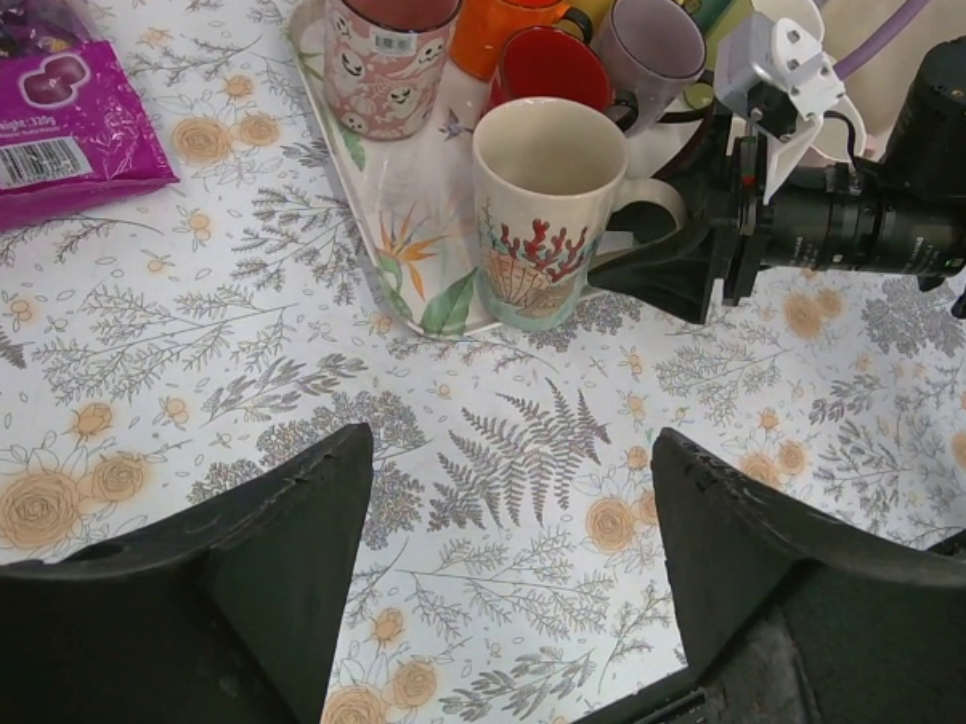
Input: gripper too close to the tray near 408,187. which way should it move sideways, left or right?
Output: right
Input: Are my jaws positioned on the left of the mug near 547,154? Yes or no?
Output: yes
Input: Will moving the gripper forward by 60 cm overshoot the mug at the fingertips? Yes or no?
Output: yes
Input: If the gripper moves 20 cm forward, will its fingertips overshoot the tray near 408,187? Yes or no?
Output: no
